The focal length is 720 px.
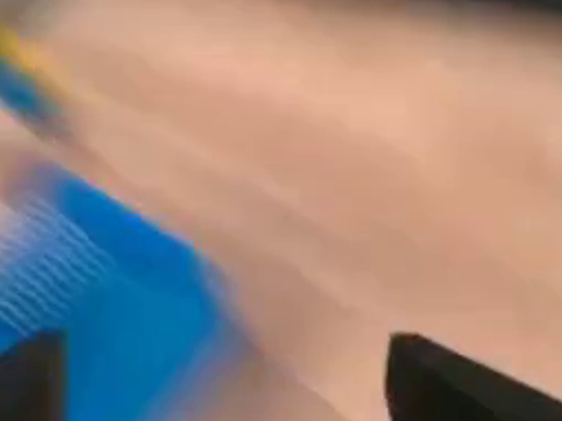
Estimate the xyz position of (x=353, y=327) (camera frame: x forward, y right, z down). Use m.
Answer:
(0.329, 0.031, 0.053)

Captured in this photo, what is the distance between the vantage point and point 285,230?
1.188ft

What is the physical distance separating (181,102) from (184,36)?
64mm

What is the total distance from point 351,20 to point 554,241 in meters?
0.19

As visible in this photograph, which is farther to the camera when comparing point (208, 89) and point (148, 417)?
point (208, 89)

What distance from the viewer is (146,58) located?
0.49m

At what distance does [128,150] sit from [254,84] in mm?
88

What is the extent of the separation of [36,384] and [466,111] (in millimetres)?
308

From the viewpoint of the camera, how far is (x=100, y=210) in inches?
13.66

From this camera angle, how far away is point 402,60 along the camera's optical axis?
1.306 ft

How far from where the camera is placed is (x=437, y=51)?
15.46 inches

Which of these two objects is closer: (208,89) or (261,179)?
(261,179)

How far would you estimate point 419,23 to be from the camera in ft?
1.35

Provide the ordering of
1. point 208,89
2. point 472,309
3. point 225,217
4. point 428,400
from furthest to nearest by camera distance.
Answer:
point 208,89, point 225,217, point 472,309, point 428,400

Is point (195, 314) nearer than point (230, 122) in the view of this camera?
Yes

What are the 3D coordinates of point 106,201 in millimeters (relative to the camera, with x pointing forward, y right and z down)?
(345, -86, -4)

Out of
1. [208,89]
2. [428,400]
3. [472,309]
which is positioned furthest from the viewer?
[208,89]

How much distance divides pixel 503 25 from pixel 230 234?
0.17m

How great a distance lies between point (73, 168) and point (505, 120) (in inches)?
10.13

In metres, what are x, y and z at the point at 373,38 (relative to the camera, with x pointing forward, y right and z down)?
(0.418, 0.049, -0.095)

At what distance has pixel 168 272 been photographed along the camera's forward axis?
0.32 meters

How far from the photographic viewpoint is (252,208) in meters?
0.38

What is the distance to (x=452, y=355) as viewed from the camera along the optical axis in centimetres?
10.3
